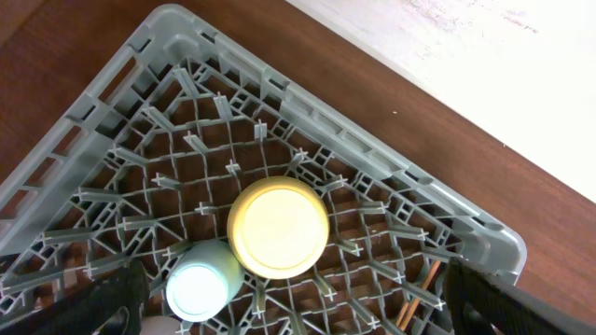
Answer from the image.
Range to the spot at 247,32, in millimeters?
About 447mm
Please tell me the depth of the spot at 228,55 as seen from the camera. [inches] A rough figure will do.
About 14in
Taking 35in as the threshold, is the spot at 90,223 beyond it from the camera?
No
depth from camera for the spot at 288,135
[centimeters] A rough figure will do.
About 42cm
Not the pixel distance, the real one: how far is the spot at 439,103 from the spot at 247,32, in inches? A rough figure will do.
About 12in
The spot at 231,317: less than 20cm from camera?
No
